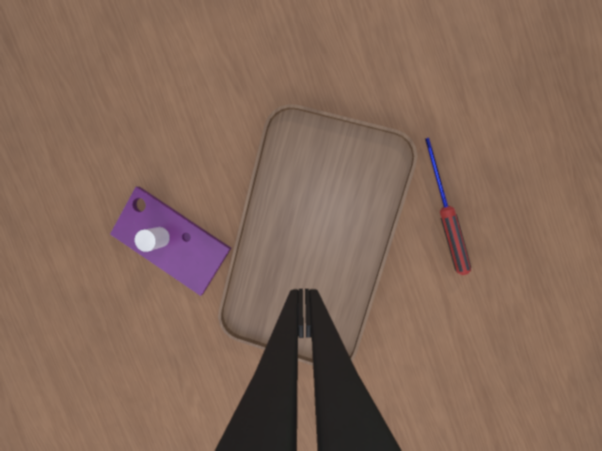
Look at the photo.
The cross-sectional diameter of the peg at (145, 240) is 0.9 inches.
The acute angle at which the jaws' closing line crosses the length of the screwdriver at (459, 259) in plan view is 74°.
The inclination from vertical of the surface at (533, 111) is 90°.
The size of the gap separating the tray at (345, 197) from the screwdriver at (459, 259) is 0.4 inches.
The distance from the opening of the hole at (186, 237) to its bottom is 0.2 inches.
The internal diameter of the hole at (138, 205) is 0.7 inches.
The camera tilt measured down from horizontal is 81°.
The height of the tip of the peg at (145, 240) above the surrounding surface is 1.1 inches.
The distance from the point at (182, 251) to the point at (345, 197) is 7.7 inches.
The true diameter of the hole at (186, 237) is 0.4 inches.
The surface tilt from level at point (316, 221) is 0°.
